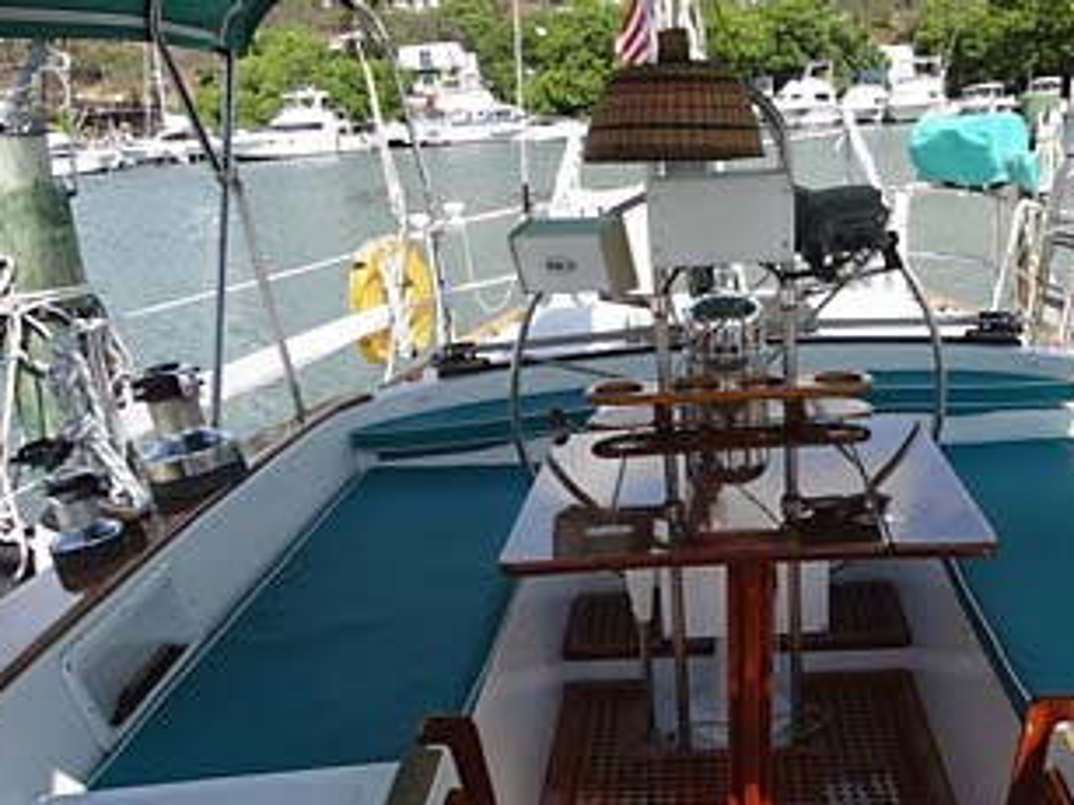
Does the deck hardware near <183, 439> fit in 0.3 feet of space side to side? No
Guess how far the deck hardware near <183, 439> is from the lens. 7.8 feet
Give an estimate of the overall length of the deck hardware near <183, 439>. 0.8 feet
